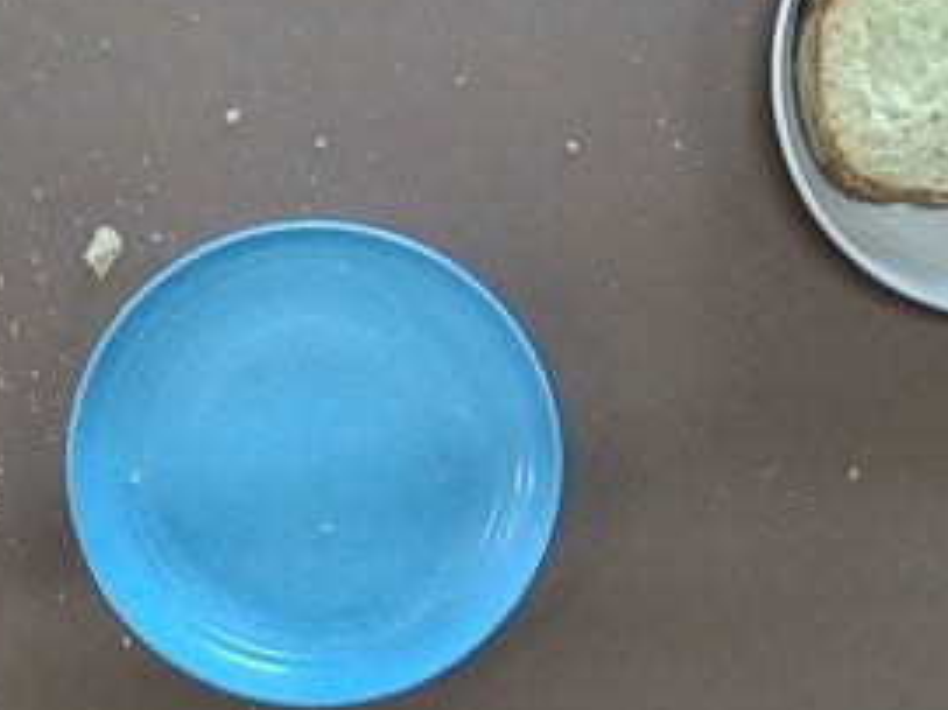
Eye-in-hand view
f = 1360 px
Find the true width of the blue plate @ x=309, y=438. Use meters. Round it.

~0.20 meters

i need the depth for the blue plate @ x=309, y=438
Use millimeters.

~558 millimeters

